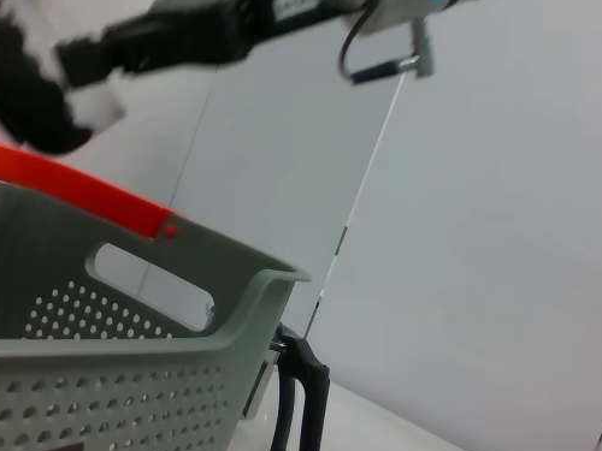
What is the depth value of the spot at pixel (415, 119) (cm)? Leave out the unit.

100.0

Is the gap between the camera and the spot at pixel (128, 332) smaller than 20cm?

No.

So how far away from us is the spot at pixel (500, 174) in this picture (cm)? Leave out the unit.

95.0

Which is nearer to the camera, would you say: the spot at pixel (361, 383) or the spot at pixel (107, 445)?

spot at pixel (107, 445)

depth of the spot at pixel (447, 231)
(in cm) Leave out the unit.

97.0

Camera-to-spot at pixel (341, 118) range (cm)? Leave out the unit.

90.8

